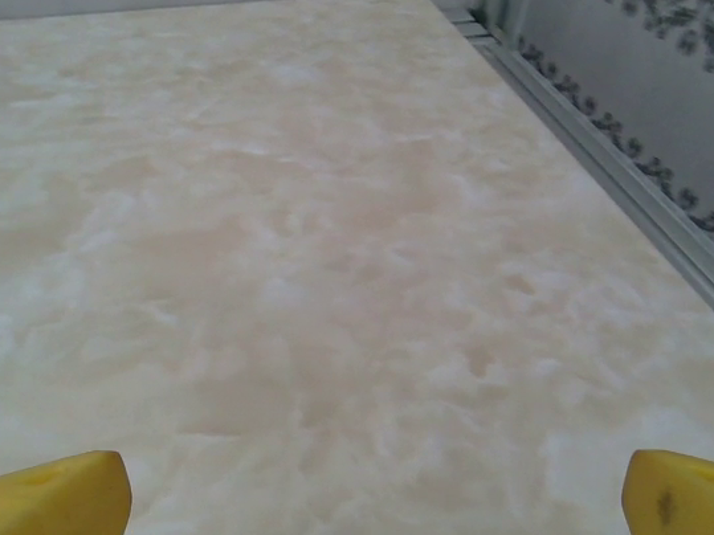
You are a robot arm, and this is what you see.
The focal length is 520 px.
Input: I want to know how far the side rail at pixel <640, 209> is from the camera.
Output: 300 millimeters
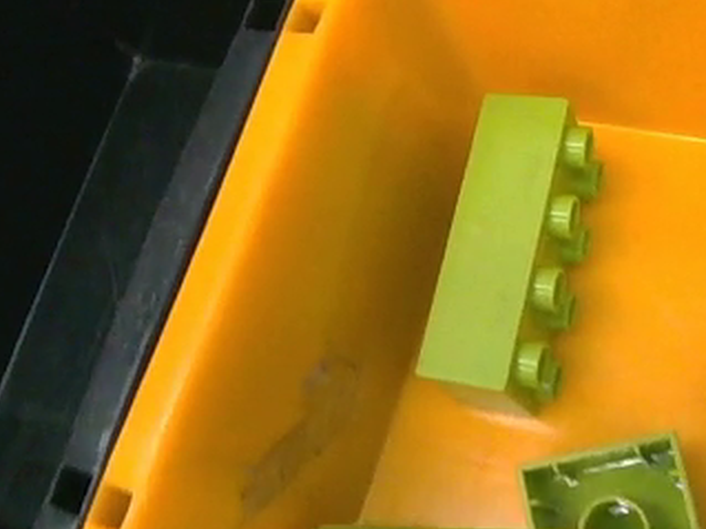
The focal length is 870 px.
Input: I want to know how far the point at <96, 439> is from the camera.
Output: 146 millimeters
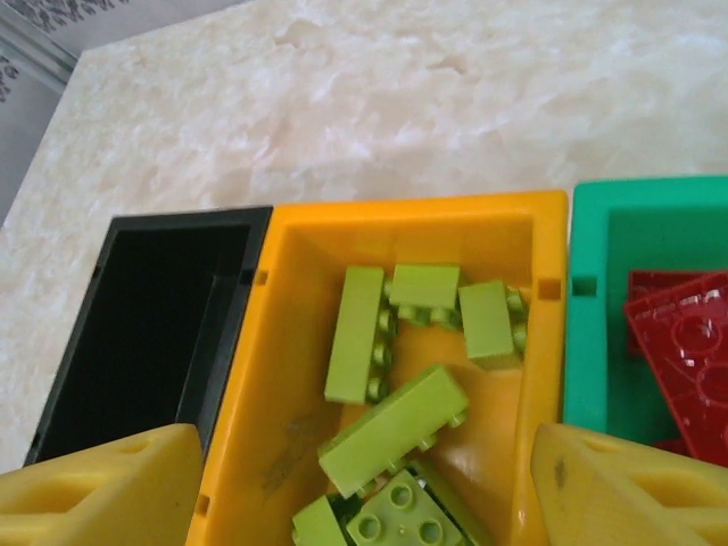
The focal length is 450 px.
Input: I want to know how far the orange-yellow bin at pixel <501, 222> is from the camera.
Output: 152 millimeters
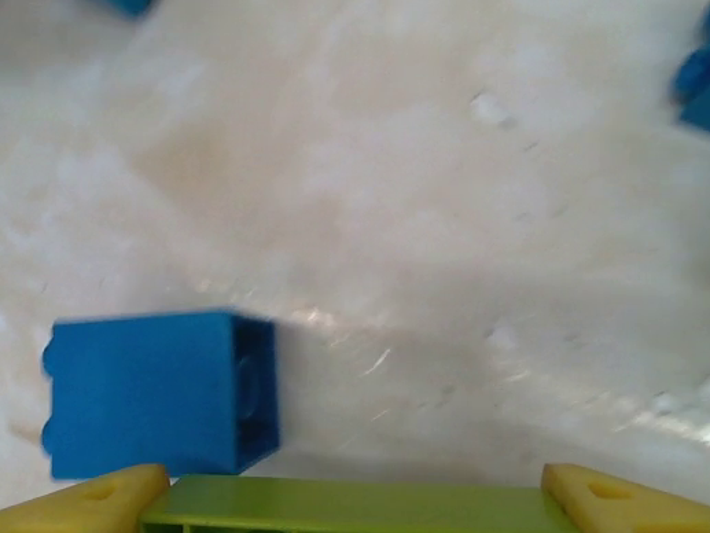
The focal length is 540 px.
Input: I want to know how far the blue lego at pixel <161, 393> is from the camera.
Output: 101 millimeters
